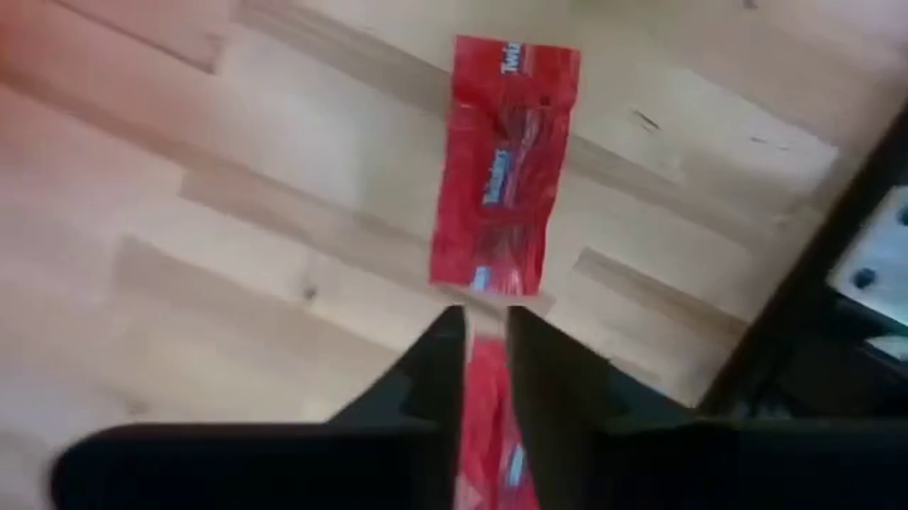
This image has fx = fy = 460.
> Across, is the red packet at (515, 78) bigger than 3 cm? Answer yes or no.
Yes.
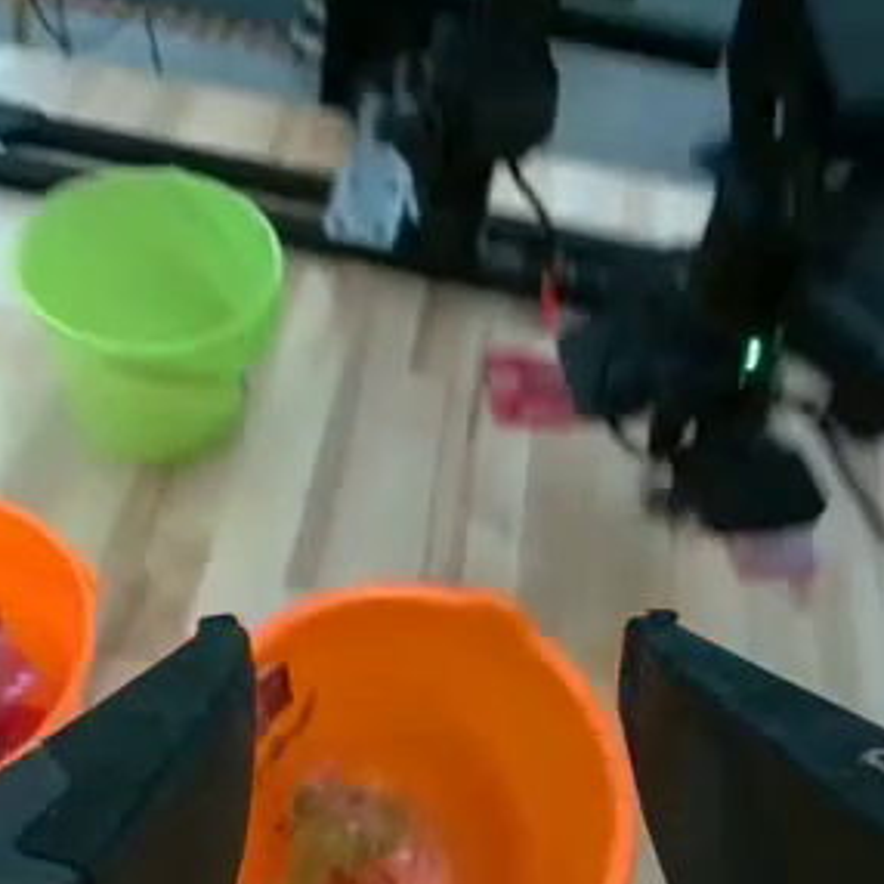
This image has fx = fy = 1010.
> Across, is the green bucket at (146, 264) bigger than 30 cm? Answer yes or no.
No.
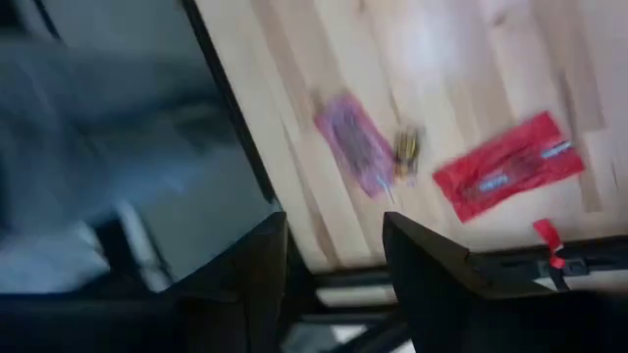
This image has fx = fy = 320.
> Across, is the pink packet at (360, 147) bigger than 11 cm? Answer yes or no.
No.
